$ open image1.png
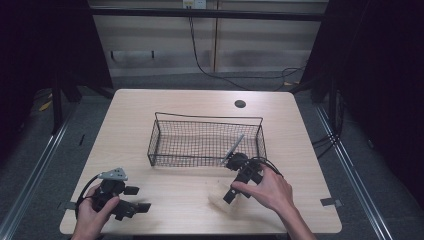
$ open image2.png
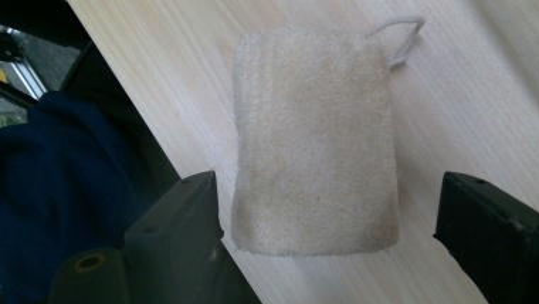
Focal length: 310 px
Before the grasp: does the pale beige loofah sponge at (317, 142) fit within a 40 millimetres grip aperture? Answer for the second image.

no

